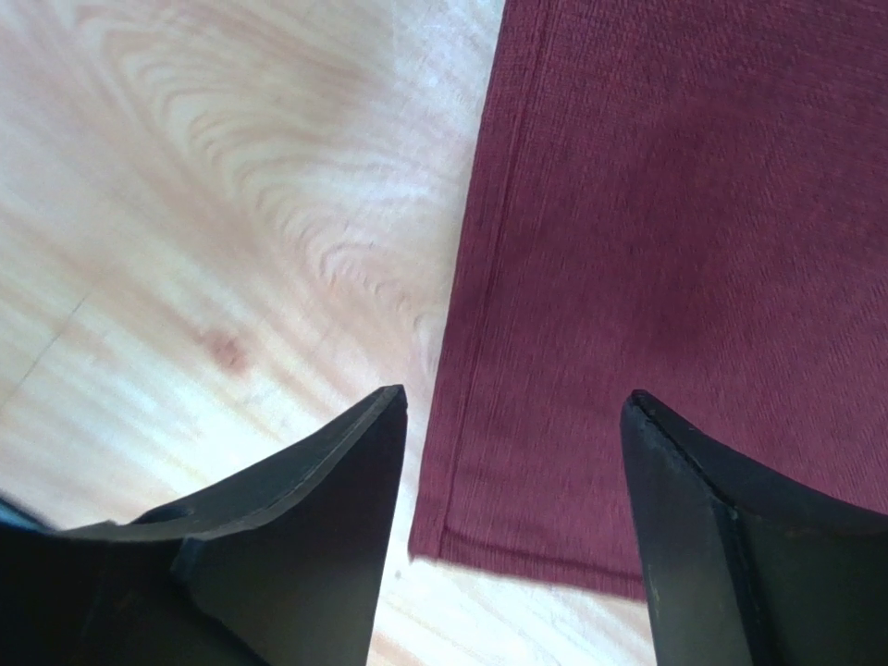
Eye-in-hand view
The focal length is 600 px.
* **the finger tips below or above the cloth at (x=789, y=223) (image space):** Below
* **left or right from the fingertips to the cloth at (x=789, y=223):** Right
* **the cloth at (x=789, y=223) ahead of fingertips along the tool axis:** 32 millimeters
